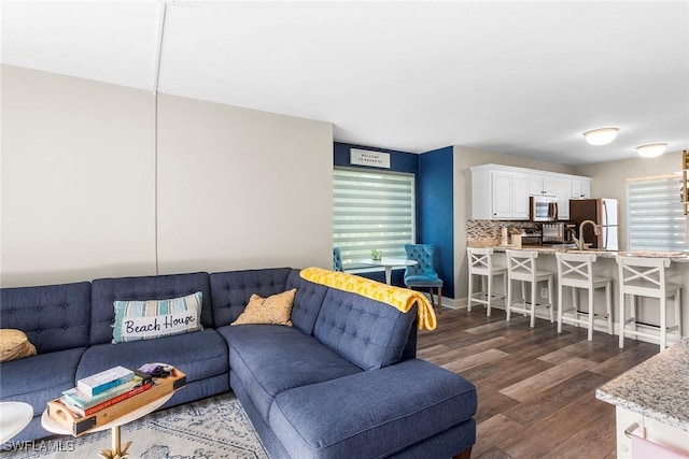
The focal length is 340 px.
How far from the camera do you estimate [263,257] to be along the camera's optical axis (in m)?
3.62

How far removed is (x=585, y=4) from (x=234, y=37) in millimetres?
2103

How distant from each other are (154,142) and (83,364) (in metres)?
1.92

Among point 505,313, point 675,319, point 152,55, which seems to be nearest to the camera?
point 152,55

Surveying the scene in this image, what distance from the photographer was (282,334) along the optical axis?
2.56m

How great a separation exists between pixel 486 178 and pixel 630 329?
2.56 metres

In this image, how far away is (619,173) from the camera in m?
6.39

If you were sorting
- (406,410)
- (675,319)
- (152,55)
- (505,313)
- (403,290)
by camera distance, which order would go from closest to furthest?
(406,410) < (403,290) < (152,55) < (675,319) < (505,313)

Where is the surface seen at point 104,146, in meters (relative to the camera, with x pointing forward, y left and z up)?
(2.90, 2.04, 0.70)

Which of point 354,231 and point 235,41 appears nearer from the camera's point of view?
point 235,41

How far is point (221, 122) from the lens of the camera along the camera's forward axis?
3.39m

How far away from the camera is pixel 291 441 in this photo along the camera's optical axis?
146 cm

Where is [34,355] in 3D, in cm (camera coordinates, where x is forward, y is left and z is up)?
(221, 200, -81)

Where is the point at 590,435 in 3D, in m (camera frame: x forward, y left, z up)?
(2.08, -1.50, -1.26)

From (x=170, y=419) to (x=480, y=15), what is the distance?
320 centimetres

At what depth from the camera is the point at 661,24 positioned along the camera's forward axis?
2.10m

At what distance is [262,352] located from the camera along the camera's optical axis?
2.21 meters

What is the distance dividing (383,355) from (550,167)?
634 cm

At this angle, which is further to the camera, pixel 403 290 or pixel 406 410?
pixel 403 290

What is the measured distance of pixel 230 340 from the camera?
98.6 inches

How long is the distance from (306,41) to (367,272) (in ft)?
11.5

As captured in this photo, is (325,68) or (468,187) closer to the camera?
(325,68)

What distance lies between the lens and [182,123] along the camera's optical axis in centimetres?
321
